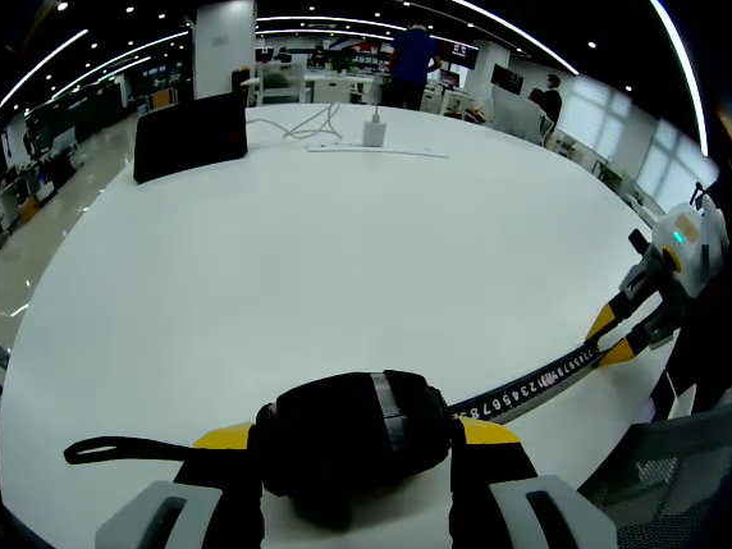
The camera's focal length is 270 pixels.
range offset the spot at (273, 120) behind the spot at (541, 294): 40.9 centimeters.
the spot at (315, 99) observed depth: 290.9 centimeters.
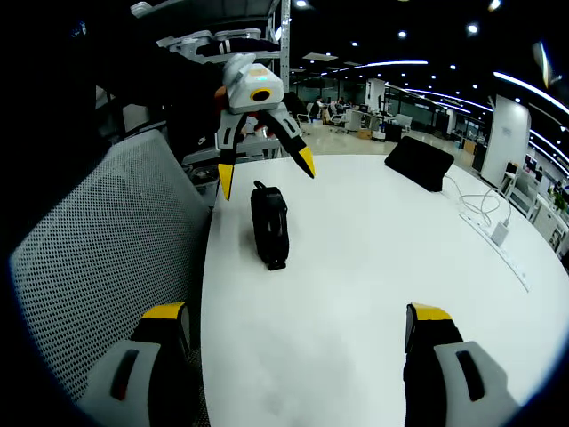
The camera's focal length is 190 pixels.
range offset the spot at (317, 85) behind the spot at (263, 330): 435.3 centimeters.
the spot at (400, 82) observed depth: 392.0 centimeters.
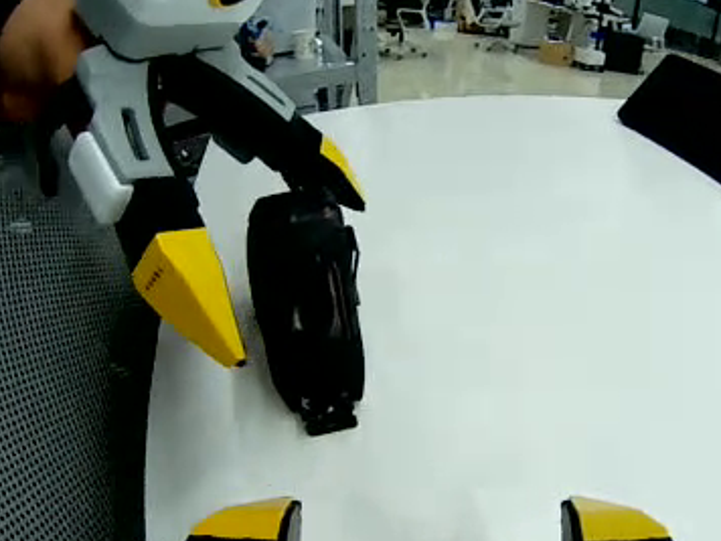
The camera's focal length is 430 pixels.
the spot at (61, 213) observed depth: 21.9 centimeters.
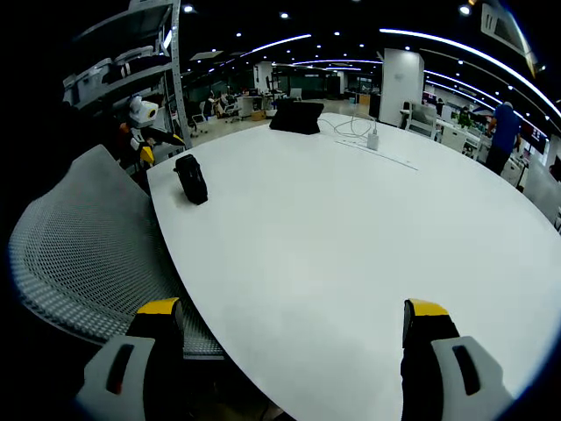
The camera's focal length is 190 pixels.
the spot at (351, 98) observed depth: 486.5 centimeters.
